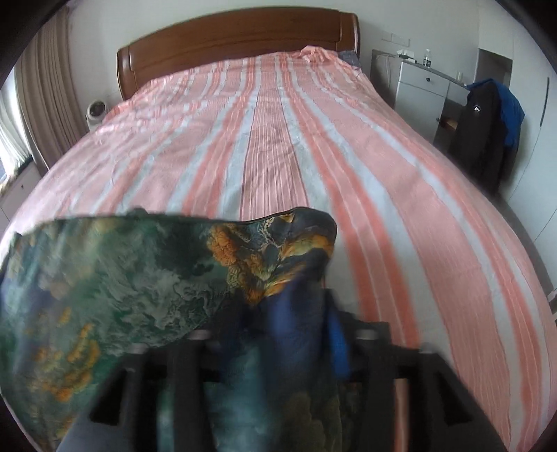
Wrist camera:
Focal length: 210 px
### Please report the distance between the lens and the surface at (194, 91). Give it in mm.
834 mm

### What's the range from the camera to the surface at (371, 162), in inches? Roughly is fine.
13 in

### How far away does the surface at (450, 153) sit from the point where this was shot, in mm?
1140 mm

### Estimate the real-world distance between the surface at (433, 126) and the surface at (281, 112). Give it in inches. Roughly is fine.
57 in

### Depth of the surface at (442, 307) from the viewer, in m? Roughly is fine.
0.16 m

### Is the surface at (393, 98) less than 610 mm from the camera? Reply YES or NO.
NO

